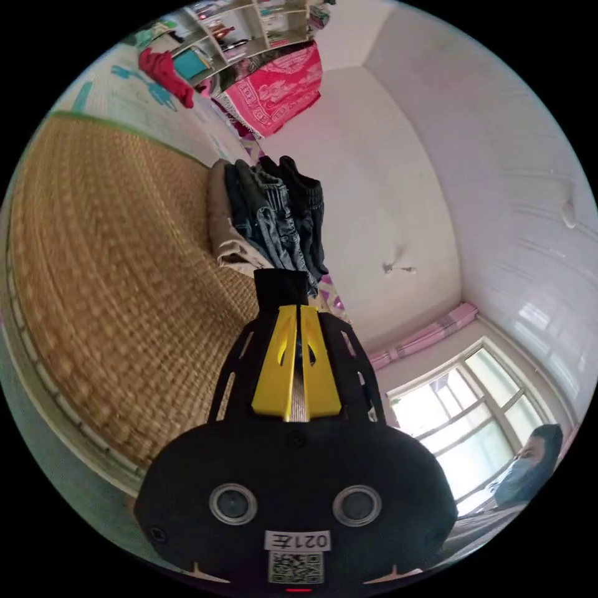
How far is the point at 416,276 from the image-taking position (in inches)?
80.60

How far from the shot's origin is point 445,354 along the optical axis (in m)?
1.881

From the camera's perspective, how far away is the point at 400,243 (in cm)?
187.6

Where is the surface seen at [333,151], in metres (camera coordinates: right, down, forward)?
(0.362, -1.692, 1.474)

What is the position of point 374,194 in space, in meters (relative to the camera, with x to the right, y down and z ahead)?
(0.833, -1.248, 1.646)

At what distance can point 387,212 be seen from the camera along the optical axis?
1.724m

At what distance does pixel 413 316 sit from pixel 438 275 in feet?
2.293

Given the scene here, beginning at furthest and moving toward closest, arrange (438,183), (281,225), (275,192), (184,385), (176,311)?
(438,183) → (281,225) → (275,192) → (176,311) → (184,385)

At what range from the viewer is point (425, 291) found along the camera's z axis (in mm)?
2123

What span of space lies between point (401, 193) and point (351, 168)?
25.77 inches

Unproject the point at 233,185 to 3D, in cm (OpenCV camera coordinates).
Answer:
(-14.9, -26.3, 31.8)

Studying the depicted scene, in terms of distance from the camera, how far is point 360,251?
195.9cm

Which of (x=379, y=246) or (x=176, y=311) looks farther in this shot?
(x=379, y=246)

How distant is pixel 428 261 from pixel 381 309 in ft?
3.105

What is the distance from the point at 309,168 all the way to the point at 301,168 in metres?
0.086

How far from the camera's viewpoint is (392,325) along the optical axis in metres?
2.377

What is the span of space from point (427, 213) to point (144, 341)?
2.578 meters

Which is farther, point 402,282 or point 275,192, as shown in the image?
point 402,282

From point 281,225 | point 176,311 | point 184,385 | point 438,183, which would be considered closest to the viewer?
point 184,385

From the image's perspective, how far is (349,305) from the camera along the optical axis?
7.455ft

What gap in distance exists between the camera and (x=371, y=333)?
2.452m

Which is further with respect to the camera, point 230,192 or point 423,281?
point 423,281

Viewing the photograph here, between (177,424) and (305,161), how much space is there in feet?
7.285
